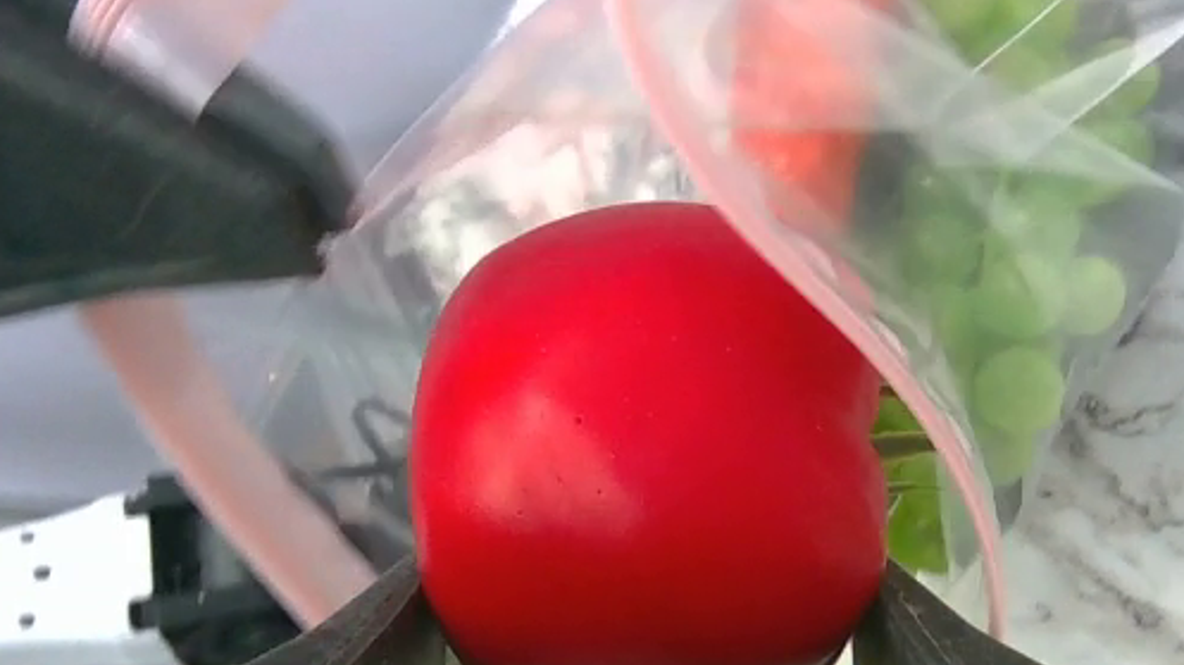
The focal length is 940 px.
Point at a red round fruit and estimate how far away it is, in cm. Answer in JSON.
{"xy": [649, 477], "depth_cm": 11.0}
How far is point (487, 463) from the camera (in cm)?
11.1
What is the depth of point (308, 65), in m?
0.545
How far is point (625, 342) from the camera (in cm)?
11.1
